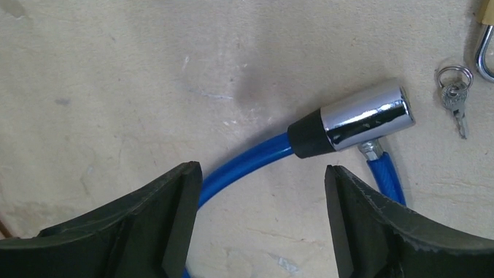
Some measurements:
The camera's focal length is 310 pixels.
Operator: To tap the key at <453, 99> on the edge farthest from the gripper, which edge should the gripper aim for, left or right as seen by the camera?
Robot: right
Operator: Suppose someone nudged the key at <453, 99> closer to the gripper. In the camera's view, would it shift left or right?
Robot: left
